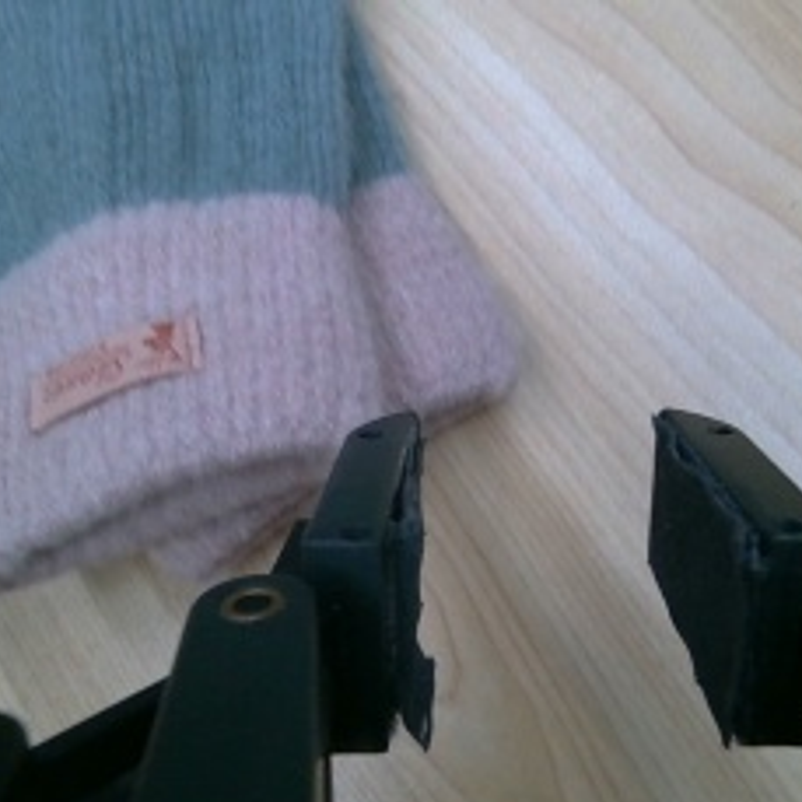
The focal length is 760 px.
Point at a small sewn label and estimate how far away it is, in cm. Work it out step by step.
Position in the image: (152, 351)
Edges: (34, 399), (197, 335)
Size in the image = √((197 - 34)² + (399 - 335)²) = 175 px
True size ≈ 2.9 cm
Depth = focal length · true size / size in the image = 760 · 2.9 / 175 = 12.6 cm
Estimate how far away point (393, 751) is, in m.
0.143
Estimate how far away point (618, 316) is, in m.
0.162
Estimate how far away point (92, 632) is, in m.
0.148
